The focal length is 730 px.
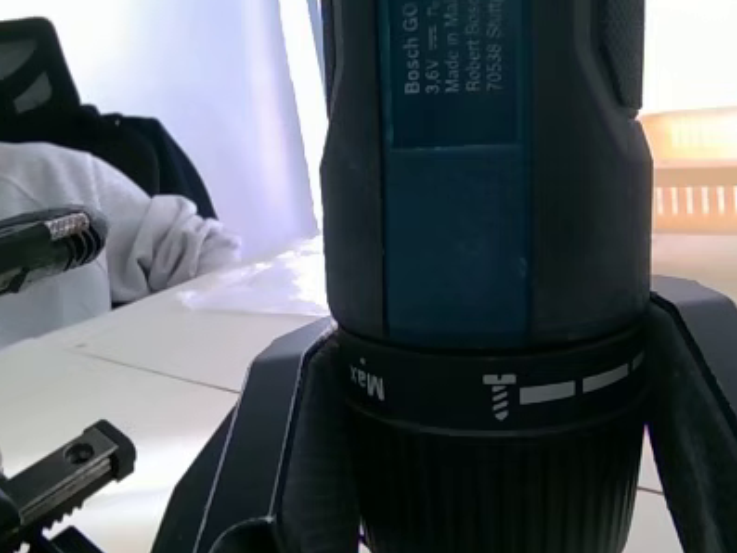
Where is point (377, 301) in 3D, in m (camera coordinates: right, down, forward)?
(0.001, 0.003, 0.076)

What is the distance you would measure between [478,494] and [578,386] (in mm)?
16

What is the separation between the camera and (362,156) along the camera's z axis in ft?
0.240

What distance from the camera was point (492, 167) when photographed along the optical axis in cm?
6.9

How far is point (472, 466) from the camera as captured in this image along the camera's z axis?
76 mm

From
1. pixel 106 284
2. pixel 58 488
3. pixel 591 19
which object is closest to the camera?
pixel 591 19

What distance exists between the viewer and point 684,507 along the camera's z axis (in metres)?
0.075

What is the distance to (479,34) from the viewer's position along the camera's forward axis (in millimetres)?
67

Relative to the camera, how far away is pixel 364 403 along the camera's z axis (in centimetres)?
8.1

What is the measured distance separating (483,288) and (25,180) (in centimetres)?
92.4

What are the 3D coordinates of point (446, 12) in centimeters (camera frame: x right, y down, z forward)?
(0.7, -2.4, 6.7)

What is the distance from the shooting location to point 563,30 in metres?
0.066

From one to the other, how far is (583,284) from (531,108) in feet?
0.059

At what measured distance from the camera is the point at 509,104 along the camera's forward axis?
6.8cm

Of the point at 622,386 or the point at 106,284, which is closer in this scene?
the point at 622,386

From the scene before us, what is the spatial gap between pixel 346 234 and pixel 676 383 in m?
0.038

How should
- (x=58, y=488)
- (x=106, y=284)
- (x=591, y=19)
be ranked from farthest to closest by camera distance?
1. (x=106, y=284)
2. (x=58, y=488)
3. (x=591, y=19)

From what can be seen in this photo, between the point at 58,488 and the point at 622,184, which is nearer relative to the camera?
the point at 622,184

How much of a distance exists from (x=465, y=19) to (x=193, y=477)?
0.049 metres

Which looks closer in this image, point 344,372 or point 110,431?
point 344,372

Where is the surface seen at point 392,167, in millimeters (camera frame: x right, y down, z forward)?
(2, -11, 72)

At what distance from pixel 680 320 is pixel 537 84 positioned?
1.17 inches

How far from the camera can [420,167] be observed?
71 mm
